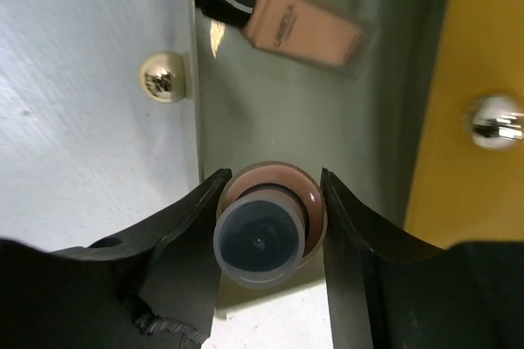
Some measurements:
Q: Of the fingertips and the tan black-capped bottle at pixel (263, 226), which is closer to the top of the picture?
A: the fingertips
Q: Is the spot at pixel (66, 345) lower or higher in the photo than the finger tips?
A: lower
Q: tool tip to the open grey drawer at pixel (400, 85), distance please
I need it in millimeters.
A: 102 mm
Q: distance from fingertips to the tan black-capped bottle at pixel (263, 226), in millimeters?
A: 55 mm
